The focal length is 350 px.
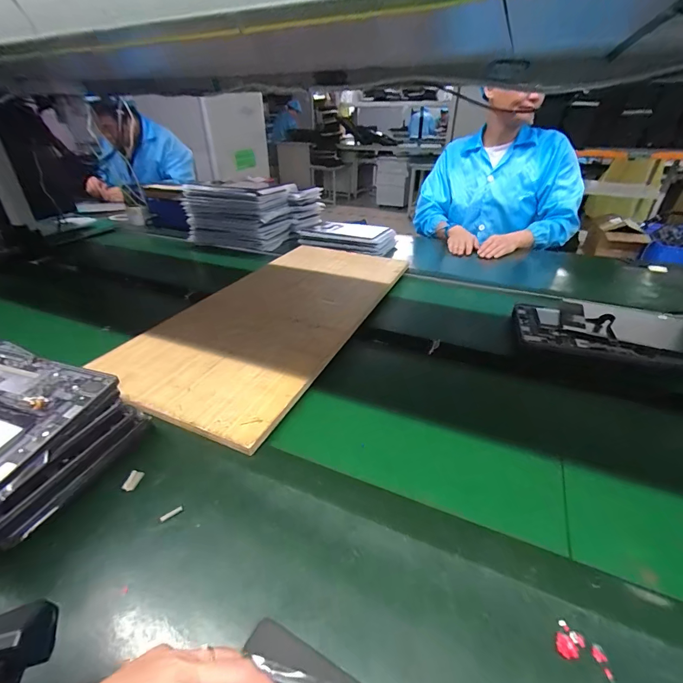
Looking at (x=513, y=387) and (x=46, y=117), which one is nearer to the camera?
(x=513, y=387)

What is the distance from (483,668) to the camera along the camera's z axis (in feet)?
0.900

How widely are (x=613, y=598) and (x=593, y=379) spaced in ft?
1.122

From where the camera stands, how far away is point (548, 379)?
0.569 meters

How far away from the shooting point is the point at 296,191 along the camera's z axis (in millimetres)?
1162

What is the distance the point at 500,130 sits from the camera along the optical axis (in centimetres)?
116.7

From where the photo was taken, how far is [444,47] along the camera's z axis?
1.784ft

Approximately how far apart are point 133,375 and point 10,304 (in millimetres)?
509

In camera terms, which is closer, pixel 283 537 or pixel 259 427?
pixel 283 537

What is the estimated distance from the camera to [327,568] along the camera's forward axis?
0.332m

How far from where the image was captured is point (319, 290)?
813mm

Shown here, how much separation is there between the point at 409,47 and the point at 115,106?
3.564 ft

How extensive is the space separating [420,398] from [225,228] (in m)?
0.852

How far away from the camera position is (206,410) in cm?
48.5

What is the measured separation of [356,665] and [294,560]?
0.097 metres

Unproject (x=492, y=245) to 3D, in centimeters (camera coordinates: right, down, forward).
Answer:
(45.7, -29.1, 107.3)

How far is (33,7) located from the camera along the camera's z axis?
0.273 meters

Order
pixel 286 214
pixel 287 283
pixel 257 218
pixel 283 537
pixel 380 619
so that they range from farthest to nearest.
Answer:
1. pixel 286 214
2. pixel 257 218
3. pixel 287 283
4. pixel 283 537
5. pixel 380 619

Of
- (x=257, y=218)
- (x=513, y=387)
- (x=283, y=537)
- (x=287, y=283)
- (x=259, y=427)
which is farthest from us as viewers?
(x=257, y=218)

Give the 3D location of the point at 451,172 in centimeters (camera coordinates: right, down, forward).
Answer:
(39.9, -61.3, 128.7)

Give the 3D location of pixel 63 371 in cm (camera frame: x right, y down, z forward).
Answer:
(-32.9, 3.6, 42.0)

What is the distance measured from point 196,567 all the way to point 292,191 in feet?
3.529
